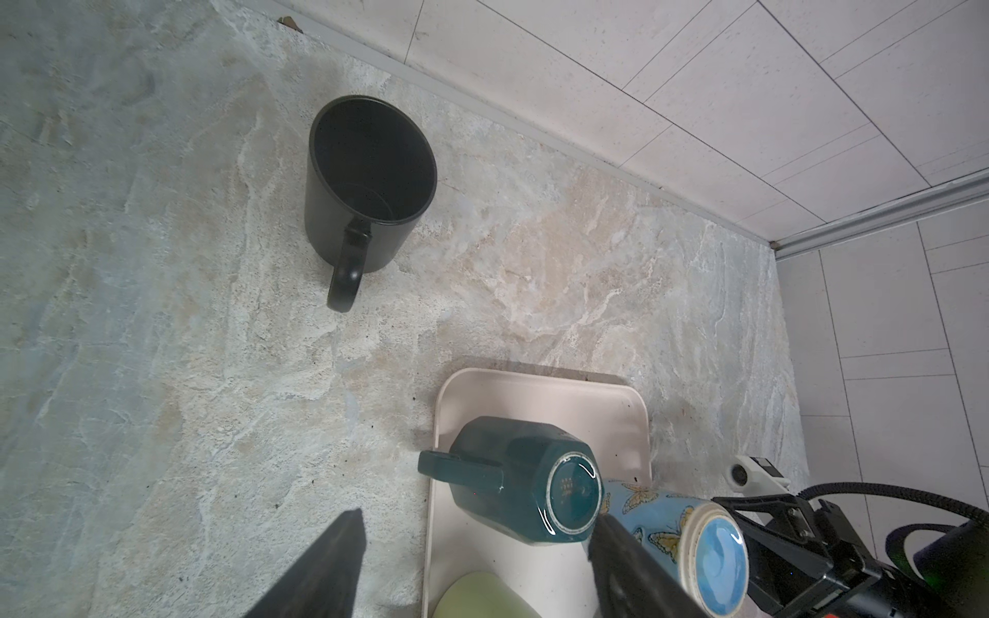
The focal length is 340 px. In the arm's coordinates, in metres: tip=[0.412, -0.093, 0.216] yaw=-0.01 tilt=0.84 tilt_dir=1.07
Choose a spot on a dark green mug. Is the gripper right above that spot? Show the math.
Dark green mug: pixel (519, 473)
Spot straight below the gripper: (350, 461)
Error right in the image ≈ 0.089 m
Error up in the image ≈ -0.003 m
Image right, in the arm's axes = (cos(yaw), sin(yaw)) = (cos(-0.01), sin(-0.01)) = (1.000, -0.010)
Image up, in the arm's axes = (-sin(yaw), cos(yaw)) = (0.010, 1.000)
Move = error right × image right + error up × image up = 0.089 × (1.000, -0.010) + (-0.003) × (0.010, 1.000) = (0.089, -0.004) m
New position = tip + move = (0.412, -0.093) + (0.089, -0.004) = (0.501, -0.097) m
Distance to move = √(0.089² + (-0.004)²) = 0.089 m
Lined up (within 0.02 m)? 0.089 ≥ 0.02, so no
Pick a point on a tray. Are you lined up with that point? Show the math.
Tray: pixel (595, 410)
Spot straight below the gripper: (350, 461)
Error right in the image ≈ 0.262 m
Error up in the image ≈ 0.039 m
Image right, in the arm's axes = (cos(yaw), sin(yaw)) = (cos(-0.01), sin(-0.01)) = (1.000, -0.010)
Image up, in the arm's axes = (-sin(yaw), cos(yaw)) = (0.010, 1.000)
Move = error right × image right + error up × image up = 0.262 × (1.000, -0.010) + 0.039 × (0.010, 1.000) = (0.262, 0.036) m
New position = tip + move = (0.412, -0.093) + (0.262, 0.036) = (0.674, -0.057) m
Distance to move = √(0.262² + 0.036²) = 0.264 m
Lined up (within 0.02 m)? 0.264 ≥ 0.02, so no
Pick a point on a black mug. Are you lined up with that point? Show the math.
Black mug: pixel (358, 144)
Spot straight below the gripper: (350, 461)
Error right in the image ≈ -0.023 m (as if seen from straight overhead; perspective puts the point's pixel right of the landing spot)
Error up in the image ≈ 0.211 m
Image right, in the arm's axes = (cos(yaw), sin(yaw)) = (cos(-0.01), sin(-0.01)) = (1.000, -0.010)
Image up, in the arm's axes = (-sin(yaw), cos(yaw)) = (0.010, 1.000)
Move = error right × image right + error up × image up = -0.023 × (1.000, -0.010) + 0.211 × (0.010, 1.000) = (-0.021, 0.211) m
New position = tip + move = (0.412, -0.093) + (-0.021, 0.211) = (0.391, 0.118) m
Distance to move = √((-0.021)² + 0.211²) = 0.212 m
Lined up (within 0.02 m)? 0.212 ≥ 0.02, so no
